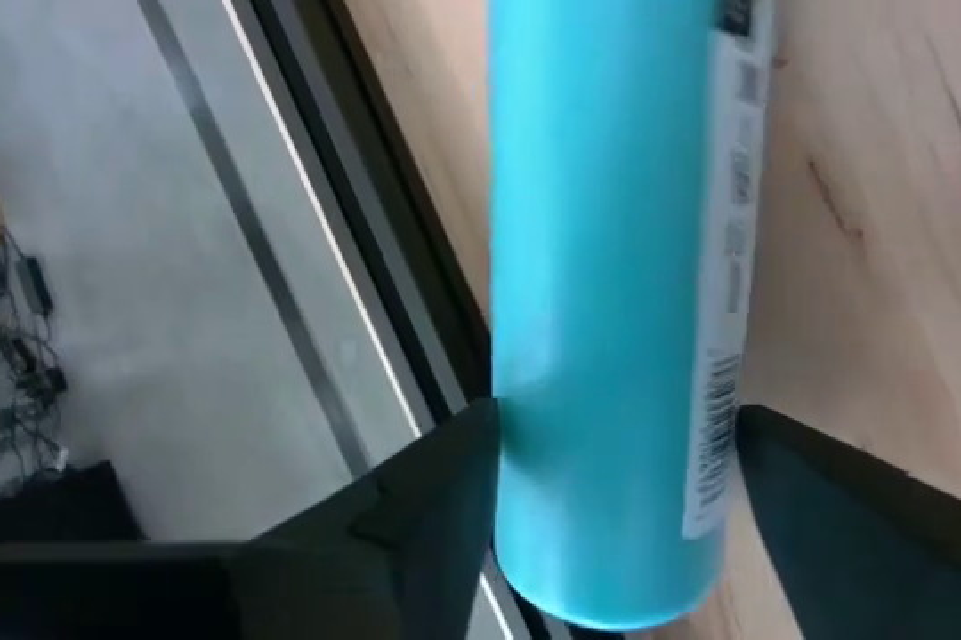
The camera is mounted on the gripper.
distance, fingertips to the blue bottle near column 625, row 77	2.4in.
